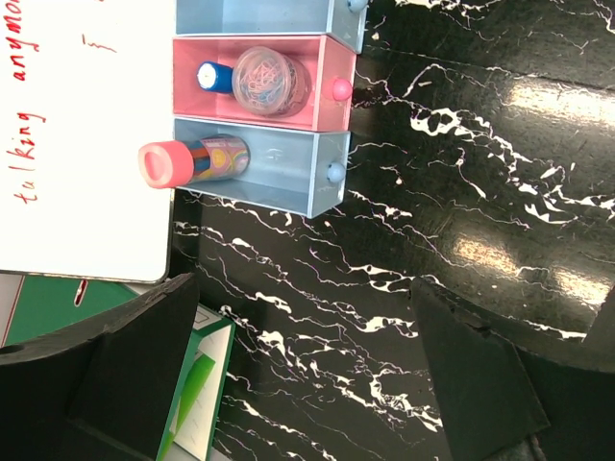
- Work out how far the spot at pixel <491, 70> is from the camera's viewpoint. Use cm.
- Estimated at 31.2 centimeters.
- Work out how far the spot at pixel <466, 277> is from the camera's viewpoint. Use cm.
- Estimated at 35.7 centimeters.
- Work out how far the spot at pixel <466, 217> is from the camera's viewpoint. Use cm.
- Estimated at 34.6 centimeters.
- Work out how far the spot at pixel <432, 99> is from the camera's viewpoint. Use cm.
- Estimated at 33.7 centimeters.
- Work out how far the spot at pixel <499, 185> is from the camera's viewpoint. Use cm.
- Estimated at 32.8 centimeters.
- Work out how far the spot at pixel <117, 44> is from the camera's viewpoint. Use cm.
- Estimated at 40.2 centimeters.
